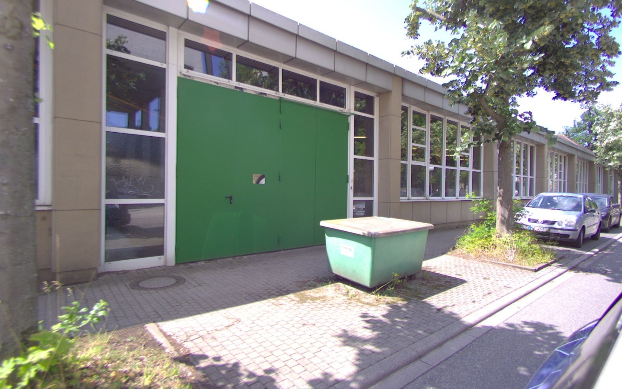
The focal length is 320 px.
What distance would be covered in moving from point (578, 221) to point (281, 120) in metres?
8.42

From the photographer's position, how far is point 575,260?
23.4 feet

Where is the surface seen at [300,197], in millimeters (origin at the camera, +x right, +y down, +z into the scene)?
(-147, 154, 7866)

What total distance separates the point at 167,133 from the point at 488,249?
7057mm

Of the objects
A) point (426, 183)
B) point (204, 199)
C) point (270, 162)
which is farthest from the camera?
point (426, 183)

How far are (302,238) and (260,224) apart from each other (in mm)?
1246

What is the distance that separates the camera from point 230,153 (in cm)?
664

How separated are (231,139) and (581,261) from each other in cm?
811

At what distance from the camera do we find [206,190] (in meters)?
6.35

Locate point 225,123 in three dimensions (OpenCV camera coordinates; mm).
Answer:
(-1657, -1311, 6551)

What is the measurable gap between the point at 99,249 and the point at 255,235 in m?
2.92

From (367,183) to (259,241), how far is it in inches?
157

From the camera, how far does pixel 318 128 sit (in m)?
8.19

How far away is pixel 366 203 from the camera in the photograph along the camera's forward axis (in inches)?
448

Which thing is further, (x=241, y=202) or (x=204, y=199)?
(x=241, y=202)

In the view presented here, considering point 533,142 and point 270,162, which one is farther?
point 533,142

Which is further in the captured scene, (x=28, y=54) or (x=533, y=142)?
(x=533, y=142)

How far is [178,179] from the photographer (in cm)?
601

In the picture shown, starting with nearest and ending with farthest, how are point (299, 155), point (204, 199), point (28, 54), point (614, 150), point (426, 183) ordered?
point (28, 54), point (204, 199), point (299, 155), point (426, 183), point (614, 150)

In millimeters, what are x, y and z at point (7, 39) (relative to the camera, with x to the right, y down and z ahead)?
(-1775, -866, 1909)

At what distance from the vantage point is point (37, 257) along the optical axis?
15.0 ft

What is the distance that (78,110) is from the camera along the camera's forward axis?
4.61 m

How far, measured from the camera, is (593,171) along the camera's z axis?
95.2ft
